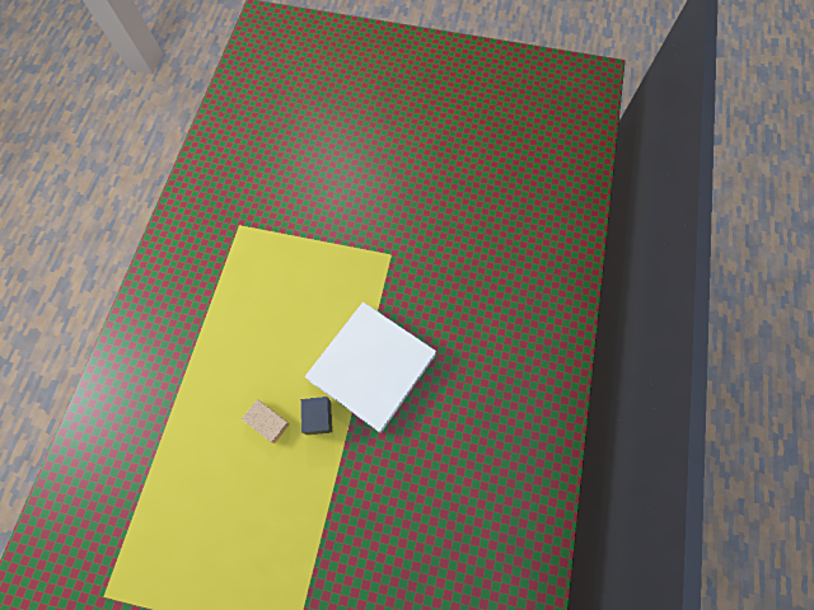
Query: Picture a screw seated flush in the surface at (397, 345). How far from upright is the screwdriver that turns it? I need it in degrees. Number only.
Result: 0
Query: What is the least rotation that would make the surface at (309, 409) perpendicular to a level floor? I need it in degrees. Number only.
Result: 90
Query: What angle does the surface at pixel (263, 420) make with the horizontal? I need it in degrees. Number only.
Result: 0
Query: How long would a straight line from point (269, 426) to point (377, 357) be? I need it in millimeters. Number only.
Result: 212
